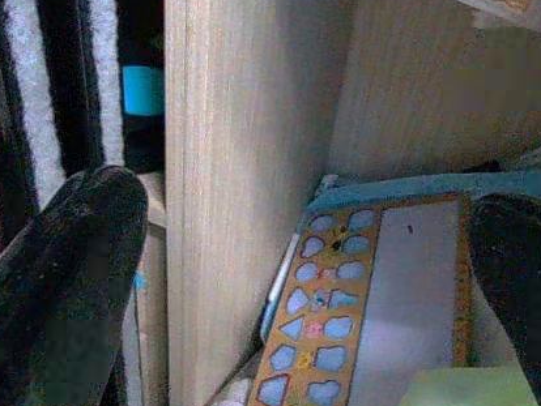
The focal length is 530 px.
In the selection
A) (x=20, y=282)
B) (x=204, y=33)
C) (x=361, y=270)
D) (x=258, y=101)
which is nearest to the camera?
(x=20, y=282)

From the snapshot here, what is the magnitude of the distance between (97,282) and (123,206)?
1.7cm

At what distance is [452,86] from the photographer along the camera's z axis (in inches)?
23.26

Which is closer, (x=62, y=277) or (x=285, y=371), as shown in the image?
(x=62, y=277)

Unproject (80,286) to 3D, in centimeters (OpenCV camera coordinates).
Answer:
(-2.5, 1.1, 7.1)

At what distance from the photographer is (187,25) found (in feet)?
0.951

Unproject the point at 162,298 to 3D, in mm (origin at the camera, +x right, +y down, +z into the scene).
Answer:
(-86, 75, 430)

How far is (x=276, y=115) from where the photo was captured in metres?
0.438

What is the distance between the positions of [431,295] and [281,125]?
21.0cm

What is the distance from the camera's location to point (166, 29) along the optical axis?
294mm

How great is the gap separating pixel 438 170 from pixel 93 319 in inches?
24.80

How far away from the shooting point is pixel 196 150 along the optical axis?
33.8 cm

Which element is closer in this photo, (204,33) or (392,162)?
(204,33)

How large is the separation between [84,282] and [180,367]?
0.427m

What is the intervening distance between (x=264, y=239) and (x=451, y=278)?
181 millimetres

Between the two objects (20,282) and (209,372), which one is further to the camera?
(209,372)

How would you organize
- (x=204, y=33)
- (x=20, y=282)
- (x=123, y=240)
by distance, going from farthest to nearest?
(x=204, y=33) → (x=123, y=240) → (x=20, y=282)

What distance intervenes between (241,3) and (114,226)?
0.869 feet

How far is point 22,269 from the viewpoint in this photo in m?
0.067

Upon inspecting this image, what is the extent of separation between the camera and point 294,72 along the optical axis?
44.6 cm

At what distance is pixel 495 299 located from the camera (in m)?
0.095

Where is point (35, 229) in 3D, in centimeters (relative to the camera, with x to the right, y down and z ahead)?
(-3.3, 0.4, 7.5)

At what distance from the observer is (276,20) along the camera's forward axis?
373 mm
